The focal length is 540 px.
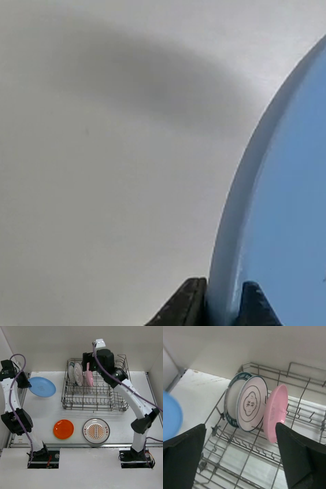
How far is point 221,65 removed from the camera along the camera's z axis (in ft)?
1.219

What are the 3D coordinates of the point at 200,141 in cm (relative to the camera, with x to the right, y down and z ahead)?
(2.7, -1.4, 37.6)

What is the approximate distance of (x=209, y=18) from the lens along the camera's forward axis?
0.367 metres

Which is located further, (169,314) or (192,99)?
(192,99)

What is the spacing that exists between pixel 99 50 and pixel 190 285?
0.252 m

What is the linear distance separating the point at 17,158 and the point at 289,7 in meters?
0.207

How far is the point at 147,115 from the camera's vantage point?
368 millimetres

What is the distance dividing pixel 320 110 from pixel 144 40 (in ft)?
0.735

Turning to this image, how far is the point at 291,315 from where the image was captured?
15.7 centimetres

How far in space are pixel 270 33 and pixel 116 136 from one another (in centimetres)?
12.6

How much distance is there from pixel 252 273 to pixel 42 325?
26.8 centimetres

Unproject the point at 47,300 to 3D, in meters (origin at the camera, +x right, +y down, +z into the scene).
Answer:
(-0.079, 0.095, 0.373)

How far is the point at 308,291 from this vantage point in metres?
0.164

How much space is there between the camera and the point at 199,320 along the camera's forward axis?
111 mm

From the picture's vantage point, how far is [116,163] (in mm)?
369

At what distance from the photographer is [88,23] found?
35.6 cm

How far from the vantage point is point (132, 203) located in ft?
1.227

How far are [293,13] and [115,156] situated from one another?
157mm

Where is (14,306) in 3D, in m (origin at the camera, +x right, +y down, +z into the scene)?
(-0.100, 0.097, 0.370)
